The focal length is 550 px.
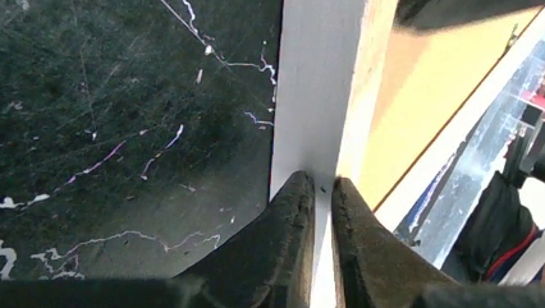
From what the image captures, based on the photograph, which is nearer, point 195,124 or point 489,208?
point 195,124

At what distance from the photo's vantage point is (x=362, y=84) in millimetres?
126

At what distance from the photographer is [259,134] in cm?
14.2

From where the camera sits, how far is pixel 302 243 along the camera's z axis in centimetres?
10.4

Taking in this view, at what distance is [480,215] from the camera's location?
113.5cm

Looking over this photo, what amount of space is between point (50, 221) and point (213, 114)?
3.9 centimetres

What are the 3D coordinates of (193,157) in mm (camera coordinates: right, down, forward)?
(-17, 1, 122)

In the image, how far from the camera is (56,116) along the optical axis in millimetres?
86

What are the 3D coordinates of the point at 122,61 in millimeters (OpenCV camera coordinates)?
(-24, -15, 91)

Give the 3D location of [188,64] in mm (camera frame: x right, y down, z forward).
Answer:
(-15, -17, 105)

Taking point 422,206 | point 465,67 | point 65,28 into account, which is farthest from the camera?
point 422,206

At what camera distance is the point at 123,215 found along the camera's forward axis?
0.112 m

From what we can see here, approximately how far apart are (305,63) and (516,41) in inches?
10.05

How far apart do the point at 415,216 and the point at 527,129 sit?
54.6 cm

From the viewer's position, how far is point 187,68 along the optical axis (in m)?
0.106

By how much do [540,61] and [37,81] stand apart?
2.312 feet

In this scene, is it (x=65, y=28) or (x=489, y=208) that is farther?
(x=489, y=208)

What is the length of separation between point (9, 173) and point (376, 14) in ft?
0.242

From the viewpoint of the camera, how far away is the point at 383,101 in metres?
0.179

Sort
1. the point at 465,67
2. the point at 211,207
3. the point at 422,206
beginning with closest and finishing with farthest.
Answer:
the point at 211,207 < the point at 465,67 < the point at 422,206

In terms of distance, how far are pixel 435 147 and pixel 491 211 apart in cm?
95.9

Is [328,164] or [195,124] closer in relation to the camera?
[195,124]

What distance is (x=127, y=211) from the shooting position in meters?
0.112
